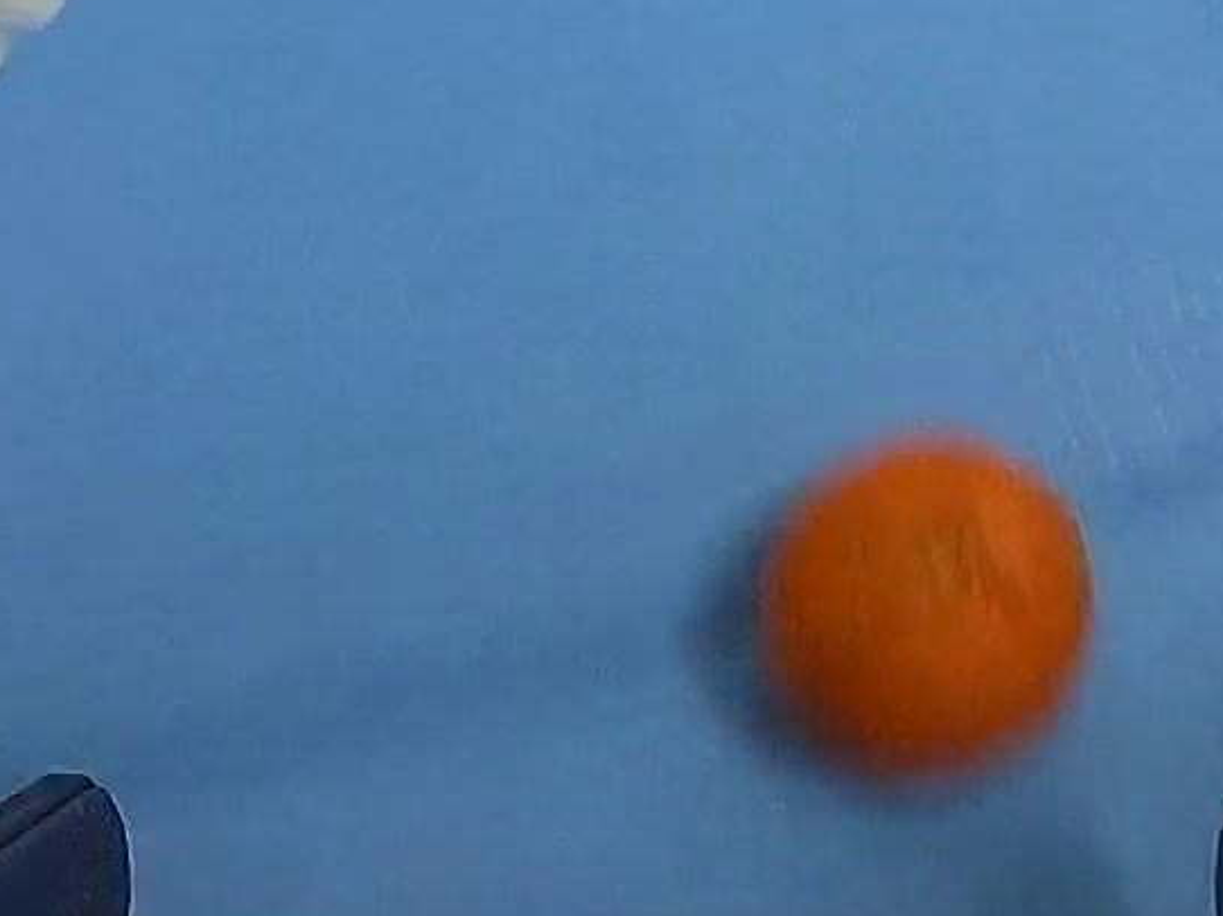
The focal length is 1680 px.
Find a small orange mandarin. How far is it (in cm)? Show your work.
Location: (928, 596)
Endpoints: (926, 438), (926, 772)
Span in pixels = 772 − 438 = 334 px
Real span ≈ 3.6 cm
Depth = focal length × real span ÷ span in pixels = 1680 × 3.6 ÷ 334 = 18.1 cm
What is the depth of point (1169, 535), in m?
0.20
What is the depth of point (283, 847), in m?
0.18
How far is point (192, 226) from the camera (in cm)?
23.1
